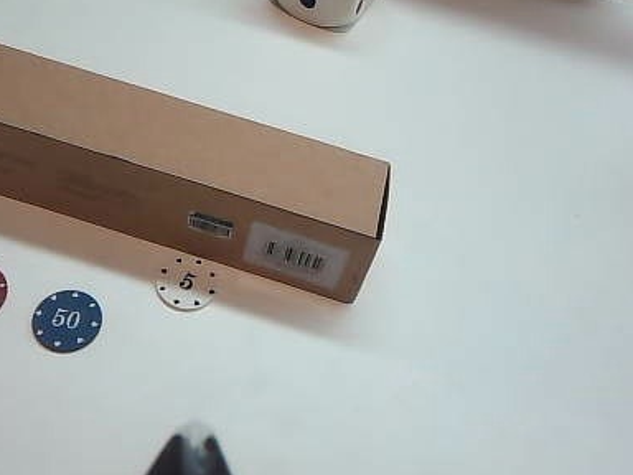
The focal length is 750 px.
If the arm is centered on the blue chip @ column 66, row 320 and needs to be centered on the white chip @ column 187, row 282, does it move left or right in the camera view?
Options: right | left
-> right
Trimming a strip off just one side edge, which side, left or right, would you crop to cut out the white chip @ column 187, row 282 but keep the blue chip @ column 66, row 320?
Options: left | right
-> right
